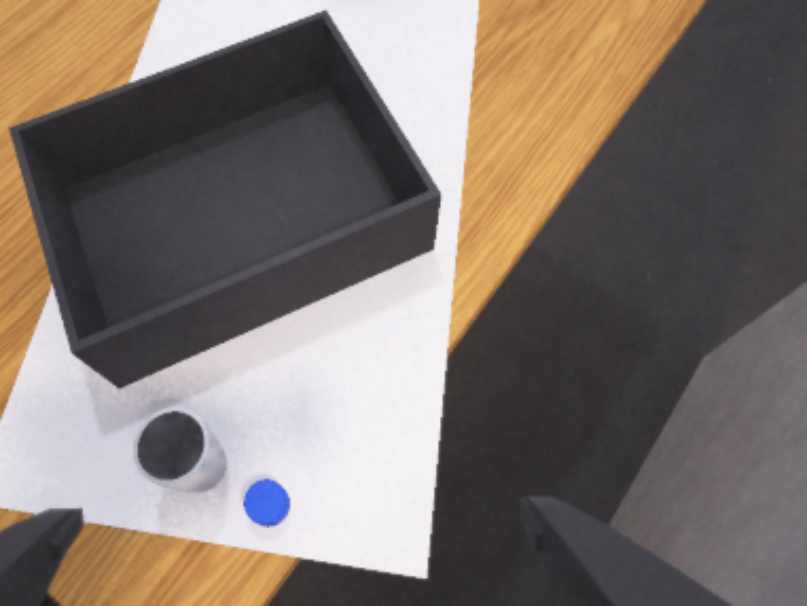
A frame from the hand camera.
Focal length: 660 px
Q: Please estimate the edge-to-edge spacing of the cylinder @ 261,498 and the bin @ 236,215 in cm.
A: approx. 11.4cm
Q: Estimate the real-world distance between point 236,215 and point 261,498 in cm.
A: approx. 23.9cm
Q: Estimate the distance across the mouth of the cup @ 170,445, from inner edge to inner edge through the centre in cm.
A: approx. 4.3cm
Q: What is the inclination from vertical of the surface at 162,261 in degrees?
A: approx. 90 degrees
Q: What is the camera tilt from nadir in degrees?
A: approx. 23 degrees
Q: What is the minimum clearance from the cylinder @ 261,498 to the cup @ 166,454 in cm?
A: approx. 2.3cm
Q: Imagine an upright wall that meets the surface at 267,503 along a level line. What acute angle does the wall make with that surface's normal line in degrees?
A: approx. 0 degrees
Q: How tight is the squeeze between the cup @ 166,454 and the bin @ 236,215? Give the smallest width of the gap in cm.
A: approx. 5.7cm
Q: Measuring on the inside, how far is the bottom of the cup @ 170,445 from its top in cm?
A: approx. 7.0cm
